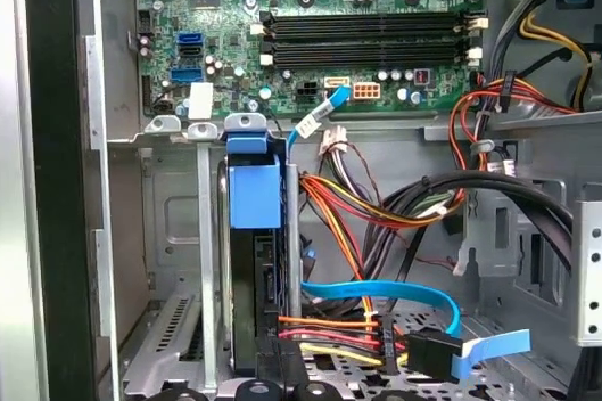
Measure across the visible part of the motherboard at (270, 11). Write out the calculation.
Actual size ≈ 23.6 cm
Opposite edges: (139, 11), (481, 11)
Apparent size = 481 - 139 = 342 px
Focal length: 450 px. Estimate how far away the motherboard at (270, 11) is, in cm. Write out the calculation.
Depth = focal length · actual size / apparent size = 450 · 23.6 / 342 = 31.1 cm
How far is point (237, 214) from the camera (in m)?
0.19
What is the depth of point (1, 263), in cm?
35.8
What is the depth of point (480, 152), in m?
0.30
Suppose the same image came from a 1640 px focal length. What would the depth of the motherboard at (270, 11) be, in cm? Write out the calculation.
Depth = focal length · actual size / apparent size = 1640 · 23.6 / 342 = 113.2 cm
